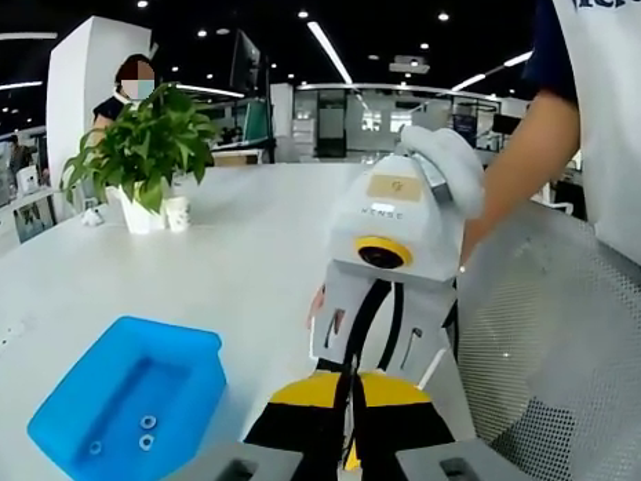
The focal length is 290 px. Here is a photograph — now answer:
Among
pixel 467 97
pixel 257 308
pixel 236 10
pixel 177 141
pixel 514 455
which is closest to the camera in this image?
pixel 514 455

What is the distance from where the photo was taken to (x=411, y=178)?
0.132 metres

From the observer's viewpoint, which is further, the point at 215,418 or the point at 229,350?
the point at 229,350

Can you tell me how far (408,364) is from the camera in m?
0.154

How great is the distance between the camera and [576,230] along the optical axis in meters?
0.183

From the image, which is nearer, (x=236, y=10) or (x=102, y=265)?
(x=102, y=265)

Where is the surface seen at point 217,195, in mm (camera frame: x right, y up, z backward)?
(-366, 160, -976)

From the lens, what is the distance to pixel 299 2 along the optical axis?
108.60 inches

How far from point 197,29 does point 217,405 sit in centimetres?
456.6

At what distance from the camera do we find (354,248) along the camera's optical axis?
0.471 feet

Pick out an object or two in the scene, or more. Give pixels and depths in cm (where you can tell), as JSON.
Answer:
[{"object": "potted plant", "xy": [149, 145], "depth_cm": 49.4}, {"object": "container", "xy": [79, 393]}, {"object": "mesh chair", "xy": [589, 367]}]

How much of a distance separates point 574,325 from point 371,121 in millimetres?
5287

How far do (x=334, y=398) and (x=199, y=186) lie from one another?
4.048 feet

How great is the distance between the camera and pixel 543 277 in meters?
0.207

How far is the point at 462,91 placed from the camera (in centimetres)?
460.0

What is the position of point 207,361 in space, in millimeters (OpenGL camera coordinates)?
(-90, -93, -201)

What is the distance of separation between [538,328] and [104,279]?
61.0cm

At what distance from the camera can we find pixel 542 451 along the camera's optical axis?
126 mm
